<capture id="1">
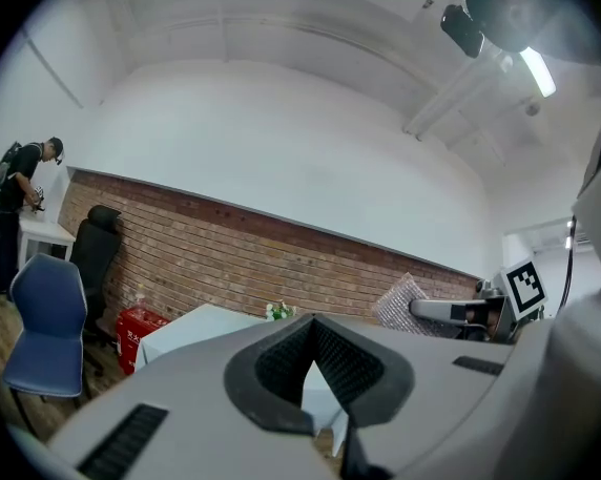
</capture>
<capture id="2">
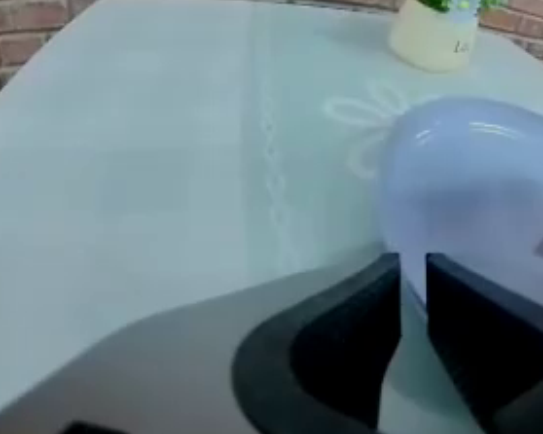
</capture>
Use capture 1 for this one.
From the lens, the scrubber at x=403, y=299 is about 20.3 cm away.
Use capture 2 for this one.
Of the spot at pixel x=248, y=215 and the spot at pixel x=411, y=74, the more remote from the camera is the spot at pixel x=411, y=74.
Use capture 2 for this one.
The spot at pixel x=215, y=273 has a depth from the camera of 16.1 cm.
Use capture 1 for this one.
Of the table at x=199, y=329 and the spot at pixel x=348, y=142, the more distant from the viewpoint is the spot at pixel x=348, y=142.
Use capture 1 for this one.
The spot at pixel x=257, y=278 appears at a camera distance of 102.1 cm.
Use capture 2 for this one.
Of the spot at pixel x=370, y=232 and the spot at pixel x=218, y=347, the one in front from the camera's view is the spot at pixel x=218, y=347.
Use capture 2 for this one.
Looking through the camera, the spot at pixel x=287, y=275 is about 15.9 cm away.
